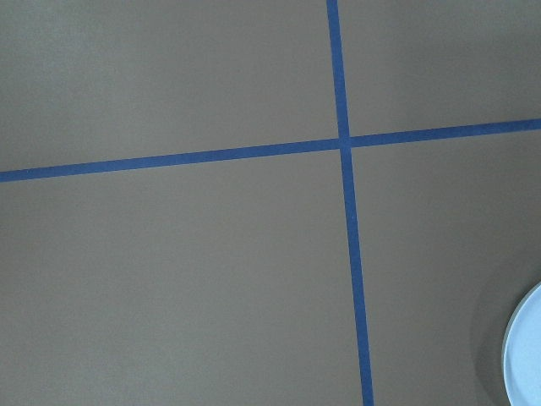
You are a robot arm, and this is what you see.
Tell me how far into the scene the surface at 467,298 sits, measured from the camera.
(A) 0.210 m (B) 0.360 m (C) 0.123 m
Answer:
(B) 0.360 m
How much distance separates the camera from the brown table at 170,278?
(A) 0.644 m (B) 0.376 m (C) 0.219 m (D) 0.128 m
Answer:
(B) 0.376 m
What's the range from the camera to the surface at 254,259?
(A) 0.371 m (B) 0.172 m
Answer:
(A) 0.371 m
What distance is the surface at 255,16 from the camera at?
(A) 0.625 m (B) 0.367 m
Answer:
(B) 0.367 m
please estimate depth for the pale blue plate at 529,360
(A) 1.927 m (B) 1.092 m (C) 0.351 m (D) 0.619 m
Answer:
(C) 0.351 m
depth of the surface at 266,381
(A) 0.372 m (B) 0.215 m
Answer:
(A) 0.372 m
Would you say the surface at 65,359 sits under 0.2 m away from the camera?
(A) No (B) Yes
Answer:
(A) No
